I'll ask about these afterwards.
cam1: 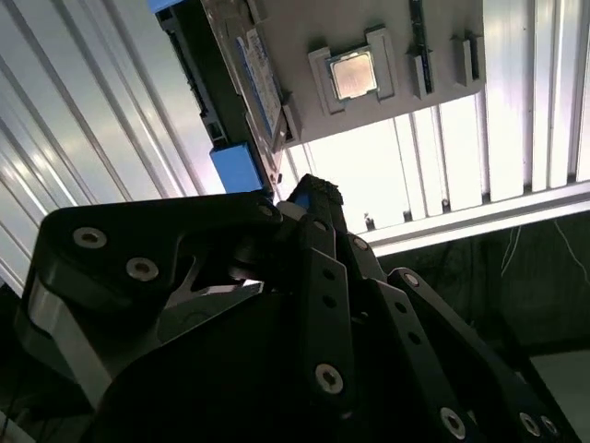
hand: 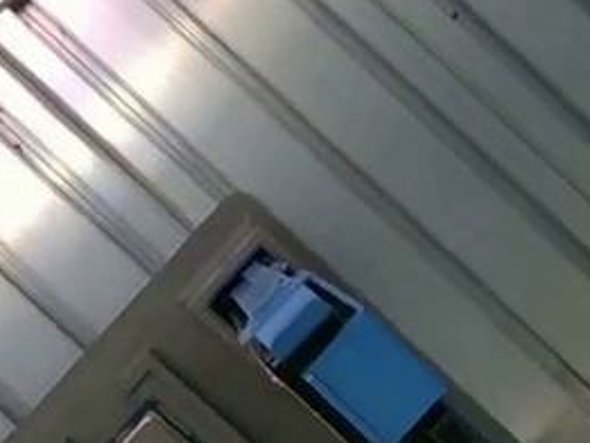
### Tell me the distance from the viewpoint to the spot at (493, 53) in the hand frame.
378 millimeters

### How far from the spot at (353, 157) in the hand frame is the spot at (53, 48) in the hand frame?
130 millimeters

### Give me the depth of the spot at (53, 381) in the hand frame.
351 millimeters

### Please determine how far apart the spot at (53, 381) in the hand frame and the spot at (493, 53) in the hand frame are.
224 millimeters

